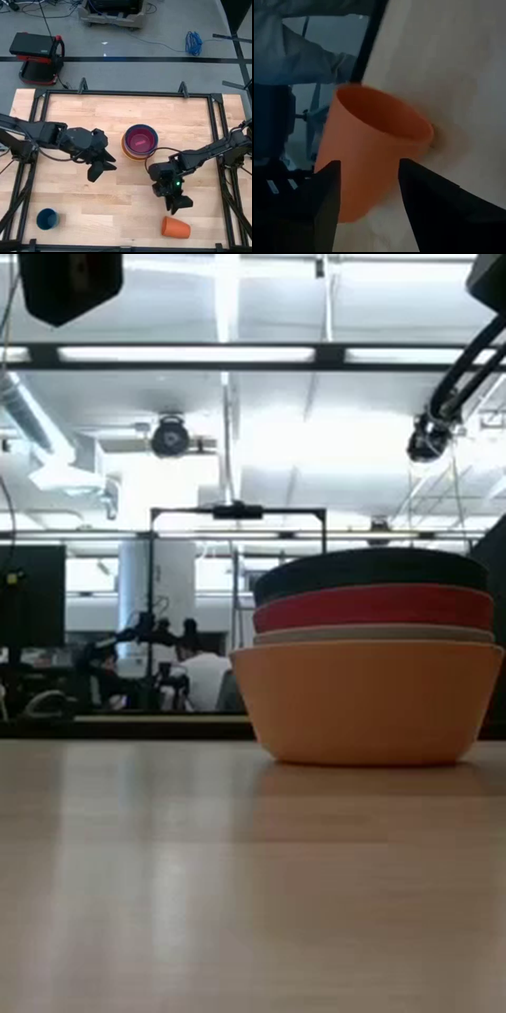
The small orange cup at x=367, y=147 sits 5.9 centimeters from the gripper's fingertips.
